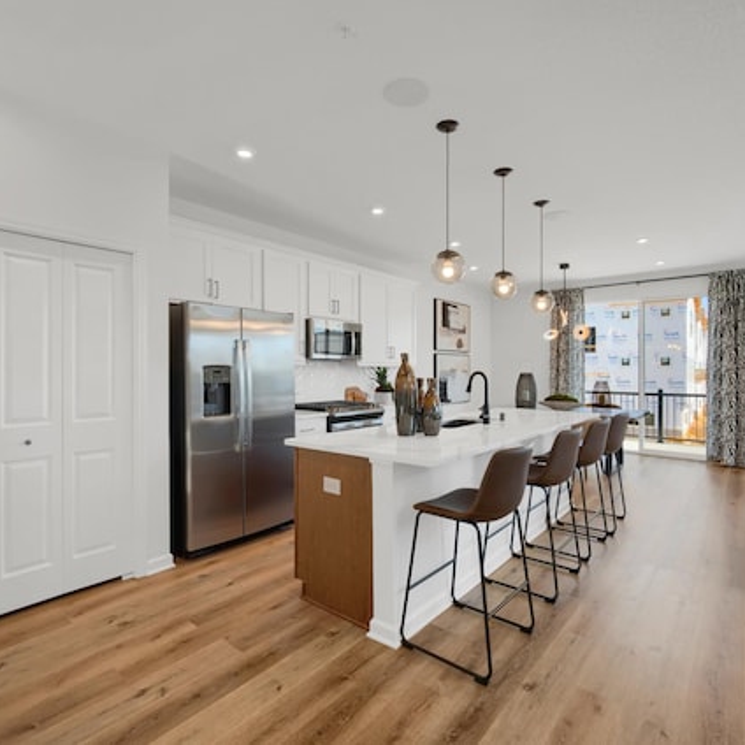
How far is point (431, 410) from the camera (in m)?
2.773
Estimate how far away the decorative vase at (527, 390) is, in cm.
418.8
